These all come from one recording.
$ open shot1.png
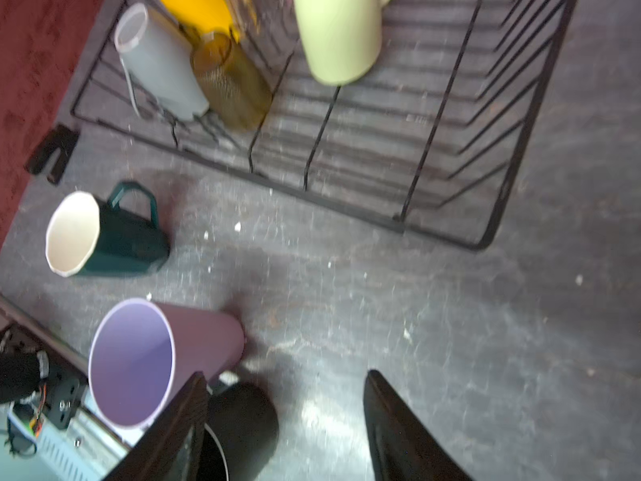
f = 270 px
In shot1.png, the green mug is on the left.
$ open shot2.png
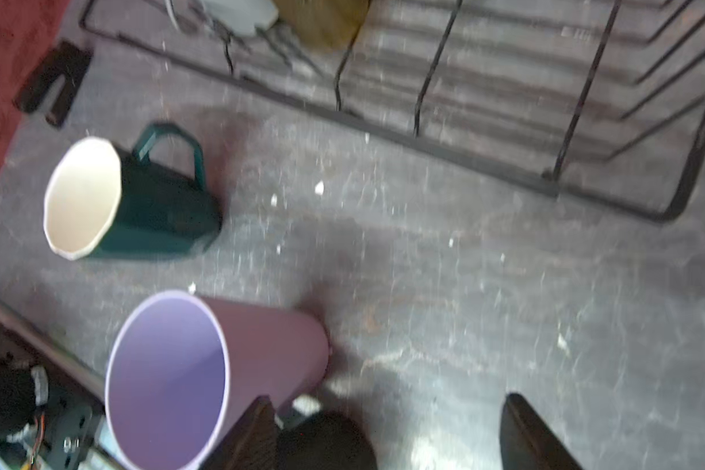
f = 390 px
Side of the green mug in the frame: left.
